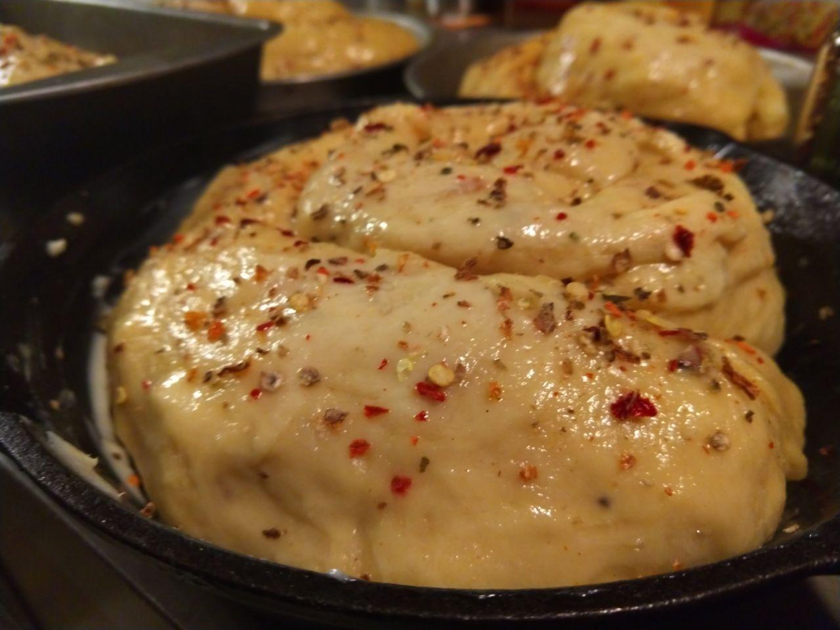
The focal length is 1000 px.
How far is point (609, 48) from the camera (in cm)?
40.6
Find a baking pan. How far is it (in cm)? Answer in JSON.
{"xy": [488, 41], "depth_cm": 53.6}
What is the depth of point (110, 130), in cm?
34.3
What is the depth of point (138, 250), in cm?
33.3
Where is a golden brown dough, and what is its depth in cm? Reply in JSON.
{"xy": [446, 377], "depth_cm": 24.9}
